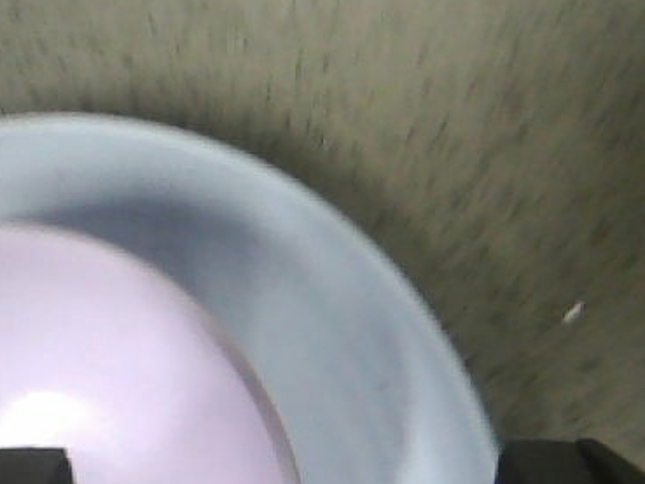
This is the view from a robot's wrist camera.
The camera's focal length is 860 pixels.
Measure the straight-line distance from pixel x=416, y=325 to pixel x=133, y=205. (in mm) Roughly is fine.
79 mm.
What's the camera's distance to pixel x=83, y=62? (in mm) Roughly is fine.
260 mm.
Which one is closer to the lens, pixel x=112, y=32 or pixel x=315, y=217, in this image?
Pixel x=315, y=217.
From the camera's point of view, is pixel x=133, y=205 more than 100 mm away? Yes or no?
Yes.
